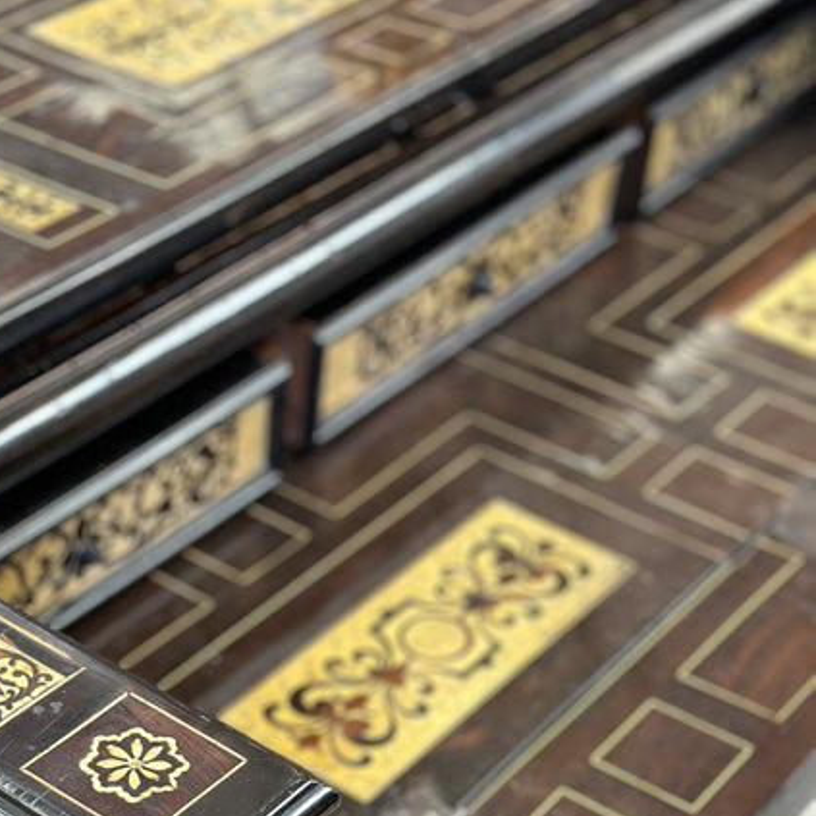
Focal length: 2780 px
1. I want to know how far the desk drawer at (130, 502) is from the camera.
roughly 132 cm
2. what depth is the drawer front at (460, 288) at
roughly 149 cm
